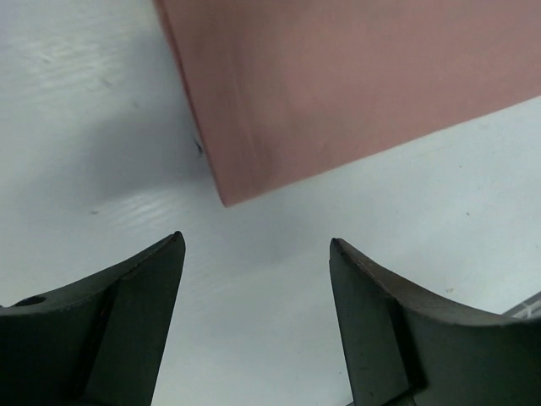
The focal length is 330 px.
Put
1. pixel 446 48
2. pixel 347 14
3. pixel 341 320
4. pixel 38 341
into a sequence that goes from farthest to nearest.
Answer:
pixel 446 48 > pixel 347 14 > pixel 341 320 > pixel 38 341

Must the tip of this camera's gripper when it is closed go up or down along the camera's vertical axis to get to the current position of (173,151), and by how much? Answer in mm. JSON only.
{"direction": "up", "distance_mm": 48}

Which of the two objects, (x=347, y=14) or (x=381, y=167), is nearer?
(x=347, y=14)

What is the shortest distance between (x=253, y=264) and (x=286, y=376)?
5.08 inches

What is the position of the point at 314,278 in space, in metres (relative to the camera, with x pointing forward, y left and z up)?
(0.261, -0.035, -0.058)

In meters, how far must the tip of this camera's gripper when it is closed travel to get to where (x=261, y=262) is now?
0.09

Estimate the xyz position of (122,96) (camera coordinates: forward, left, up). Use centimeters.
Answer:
(16.9, 7.5, 5.6)

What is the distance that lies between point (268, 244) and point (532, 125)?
0.25 meters

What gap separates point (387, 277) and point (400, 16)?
17.8 centimetres

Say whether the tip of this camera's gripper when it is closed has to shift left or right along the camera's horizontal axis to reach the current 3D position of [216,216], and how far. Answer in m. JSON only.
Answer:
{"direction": "left", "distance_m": 0.028}

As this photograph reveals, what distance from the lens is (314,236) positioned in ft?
0.80

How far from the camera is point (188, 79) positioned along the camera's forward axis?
17.6 centimetres

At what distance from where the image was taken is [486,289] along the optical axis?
347 millimetres

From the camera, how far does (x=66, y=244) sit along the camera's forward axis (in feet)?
0.62

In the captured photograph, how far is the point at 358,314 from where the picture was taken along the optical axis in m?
0.10

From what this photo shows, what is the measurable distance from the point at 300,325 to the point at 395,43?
0.722 ft

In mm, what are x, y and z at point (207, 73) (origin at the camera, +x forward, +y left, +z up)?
(177, 33, 71)

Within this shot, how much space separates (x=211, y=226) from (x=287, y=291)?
85 mm

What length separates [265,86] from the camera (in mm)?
190

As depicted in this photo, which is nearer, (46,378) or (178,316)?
(46,378)

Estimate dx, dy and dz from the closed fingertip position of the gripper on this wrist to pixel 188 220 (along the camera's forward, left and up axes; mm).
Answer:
(58, 45, 8)

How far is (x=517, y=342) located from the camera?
0.137ft

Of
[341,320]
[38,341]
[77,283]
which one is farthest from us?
[341,320]

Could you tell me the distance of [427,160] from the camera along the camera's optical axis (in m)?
0.25

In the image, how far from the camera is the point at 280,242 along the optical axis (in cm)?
23.7

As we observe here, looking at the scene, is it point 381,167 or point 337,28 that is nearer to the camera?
point 337,28

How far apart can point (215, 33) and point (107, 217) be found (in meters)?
0.12
